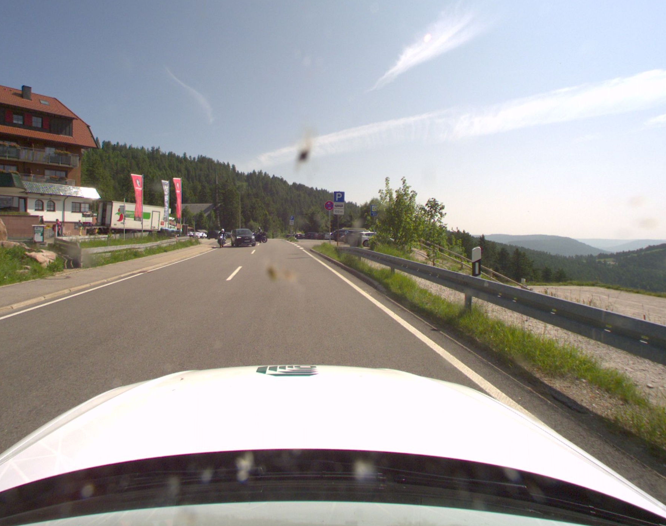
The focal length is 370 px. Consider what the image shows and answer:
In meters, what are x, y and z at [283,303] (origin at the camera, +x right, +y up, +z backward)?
(-1.03, -0.79, -7.44)

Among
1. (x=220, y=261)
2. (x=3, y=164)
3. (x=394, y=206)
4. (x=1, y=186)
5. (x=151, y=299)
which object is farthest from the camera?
(x=3, y=164)

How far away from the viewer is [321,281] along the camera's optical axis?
10602 mm

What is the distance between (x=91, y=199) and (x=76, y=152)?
19.2ft

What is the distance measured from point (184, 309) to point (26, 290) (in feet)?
16.5

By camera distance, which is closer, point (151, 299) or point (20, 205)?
point (151, 299)

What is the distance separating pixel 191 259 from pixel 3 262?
30.7 feet

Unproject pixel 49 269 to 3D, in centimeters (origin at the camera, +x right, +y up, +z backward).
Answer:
(-984, -27, -1158)

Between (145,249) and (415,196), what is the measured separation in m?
16.6

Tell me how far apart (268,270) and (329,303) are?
235 inches

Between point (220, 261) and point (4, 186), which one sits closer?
point (220, 261)

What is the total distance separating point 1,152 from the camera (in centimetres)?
3675

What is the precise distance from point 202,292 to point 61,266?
25.2ft

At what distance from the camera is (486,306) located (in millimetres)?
6447

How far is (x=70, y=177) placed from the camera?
3958 cm

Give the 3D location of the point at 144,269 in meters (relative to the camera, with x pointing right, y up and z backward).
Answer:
(-7.52, -0.29, -13.80)

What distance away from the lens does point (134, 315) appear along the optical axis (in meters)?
6.33

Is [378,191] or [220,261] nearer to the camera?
[220,261]

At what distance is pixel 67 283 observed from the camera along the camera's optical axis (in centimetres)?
958

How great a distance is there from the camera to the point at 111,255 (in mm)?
15408

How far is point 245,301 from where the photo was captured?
7715 millimetres

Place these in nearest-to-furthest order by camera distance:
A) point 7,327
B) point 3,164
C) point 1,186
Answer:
point 7,327 < point 1,186 < point 3,164

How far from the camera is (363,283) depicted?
10348 millimetres
